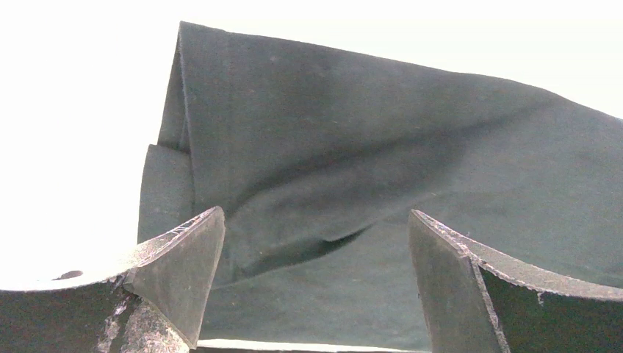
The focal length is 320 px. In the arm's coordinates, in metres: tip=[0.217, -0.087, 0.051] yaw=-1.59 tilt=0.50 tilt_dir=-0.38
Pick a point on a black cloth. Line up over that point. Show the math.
Black cloth: pixel (321, 137)
Going straight down, the gripper lands at: (300, 177)
Error right in the image ≈ 0.012 m
Error up in the image ≈ 0.024 m
Image right, in the arm's axes = (cos(yaw), sin(yaw)) = (cos(-1.59), sin(-1.59)) = (-0.019, -1.000)
Image up, in the arm's axes = (-sin(yaw), cos(yaw)) = (1.000, -0.019)
Move = error right × image right + error up × image up = 0.012 × (-0.019, -1.000) + 0.024 × (1.000, -0.019) = (0.024, -0.012) m
Target = tip + move = (0.217, -0.087) + (0.024, -0.012) = (0.241, -0.099) m
Distance to move = √(0.024² + (-0.012)²) = 0.027 m
Lined up before moving (within 0.02 m)? 0.027 ≥ 0.02, so no
